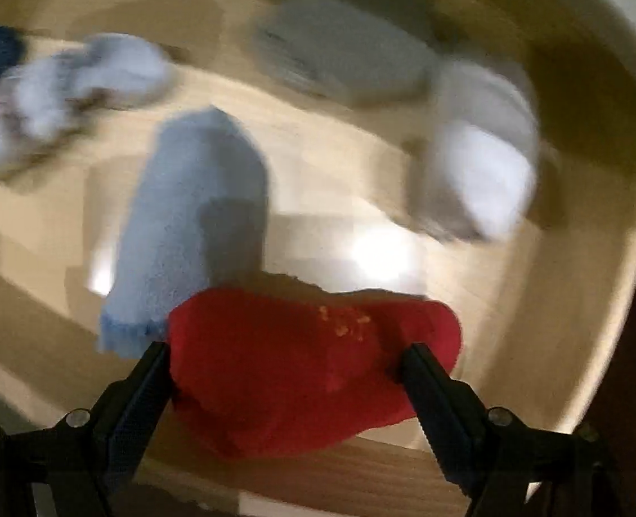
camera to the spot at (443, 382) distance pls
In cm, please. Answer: Estimated at 9 centimeters.
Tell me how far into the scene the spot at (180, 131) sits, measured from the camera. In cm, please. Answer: Its depth is about 15 centimeters.
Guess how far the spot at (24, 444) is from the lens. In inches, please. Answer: It's roughly 2 inches from the lens.
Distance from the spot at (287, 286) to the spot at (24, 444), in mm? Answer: Approximately 132 millimeters.
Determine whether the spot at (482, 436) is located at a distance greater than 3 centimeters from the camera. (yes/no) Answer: Yes
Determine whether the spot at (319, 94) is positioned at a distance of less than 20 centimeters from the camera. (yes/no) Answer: Yes
